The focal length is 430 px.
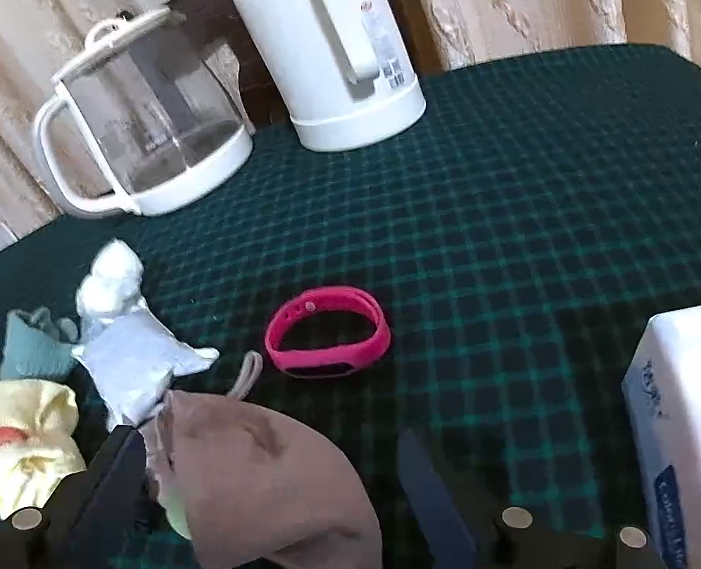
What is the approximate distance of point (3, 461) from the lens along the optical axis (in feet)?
0.44

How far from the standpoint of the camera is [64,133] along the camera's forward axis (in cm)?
58.7

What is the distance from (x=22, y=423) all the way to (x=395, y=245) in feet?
0.76

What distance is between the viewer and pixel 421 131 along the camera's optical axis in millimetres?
342

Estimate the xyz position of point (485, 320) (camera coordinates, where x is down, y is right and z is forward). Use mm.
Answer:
(16, 63, 195)

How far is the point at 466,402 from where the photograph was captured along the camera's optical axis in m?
0.17

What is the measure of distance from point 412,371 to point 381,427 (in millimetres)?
29

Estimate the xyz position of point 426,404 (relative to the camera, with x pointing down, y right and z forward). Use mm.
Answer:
(49, 32, 175)

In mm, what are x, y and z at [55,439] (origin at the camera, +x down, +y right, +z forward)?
(75, -141, 166)

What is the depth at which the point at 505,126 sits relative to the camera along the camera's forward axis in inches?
12.22

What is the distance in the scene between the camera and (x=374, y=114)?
1.105 feet

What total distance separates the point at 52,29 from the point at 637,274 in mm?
673

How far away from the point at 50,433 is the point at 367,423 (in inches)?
6.34

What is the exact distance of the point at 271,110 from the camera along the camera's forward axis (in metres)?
0.61

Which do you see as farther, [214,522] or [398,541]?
[398,541]

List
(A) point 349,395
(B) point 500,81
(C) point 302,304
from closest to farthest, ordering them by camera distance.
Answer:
1. (A) point 349,395
2. (C) point 302,304
3. (B) point 500,81

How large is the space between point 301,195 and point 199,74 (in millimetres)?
165

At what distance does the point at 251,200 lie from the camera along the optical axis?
1.148ft

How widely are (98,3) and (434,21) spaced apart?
19.39 inches

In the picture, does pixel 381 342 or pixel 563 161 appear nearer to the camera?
pixel 381 342

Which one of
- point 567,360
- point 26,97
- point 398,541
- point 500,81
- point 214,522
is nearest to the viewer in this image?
point 214,522

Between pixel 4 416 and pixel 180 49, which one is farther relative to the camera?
pixel 180 49

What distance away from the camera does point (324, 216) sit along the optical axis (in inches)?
11.68
